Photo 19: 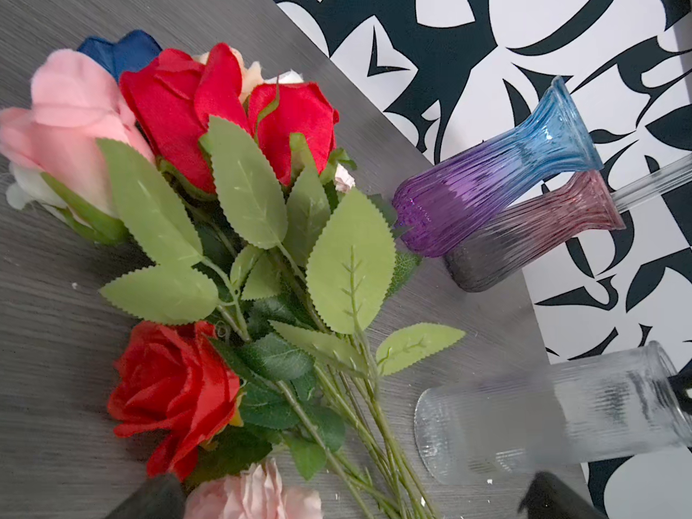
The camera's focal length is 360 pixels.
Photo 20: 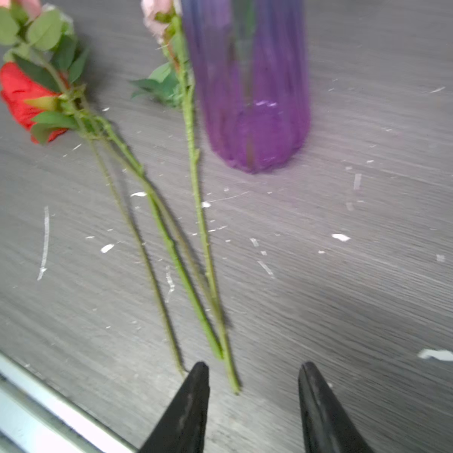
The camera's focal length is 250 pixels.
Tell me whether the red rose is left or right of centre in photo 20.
Left.
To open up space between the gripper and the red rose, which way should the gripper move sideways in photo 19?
Right.
